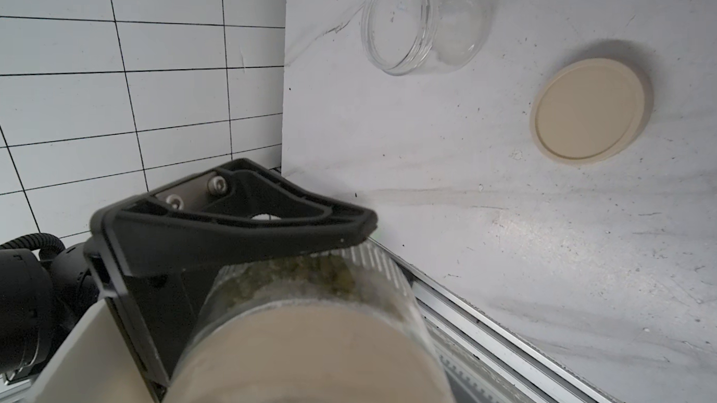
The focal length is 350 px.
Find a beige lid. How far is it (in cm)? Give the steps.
Pixel: (595, 101)
Endpoints: (554, 76), (624, 146)
Apparent span = √((624 − 554)² + (146 − 76)²) = 99 px
Actual span ≈ 7.7 cm
Depth = focal length × actual span / apparent span = 350 × 7.7 / 99 = 27.2 cm
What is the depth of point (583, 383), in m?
0.361
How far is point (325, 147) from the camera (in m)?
0.601
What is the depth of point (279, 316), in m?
0.079
